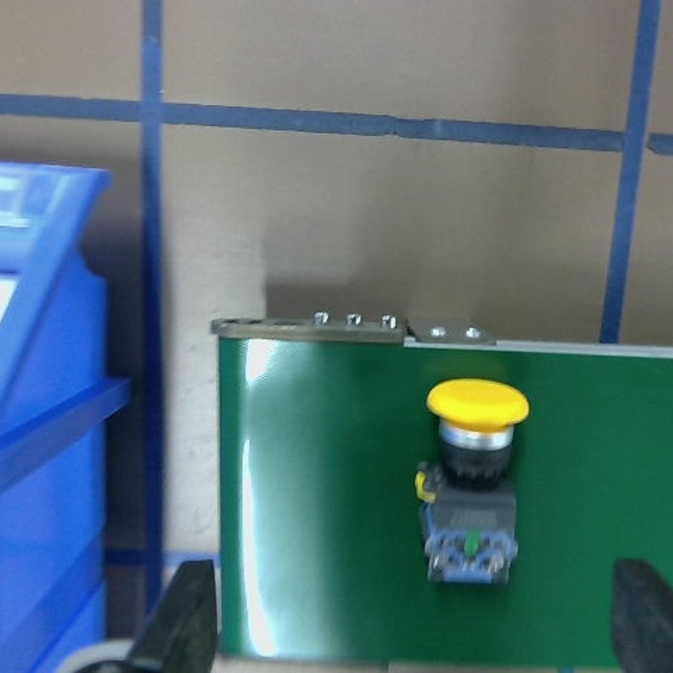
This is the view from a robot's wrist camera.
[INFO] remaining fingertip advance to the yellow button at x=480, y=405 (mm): 108
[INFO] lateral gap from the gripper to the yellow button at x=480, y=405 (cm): right 3.2
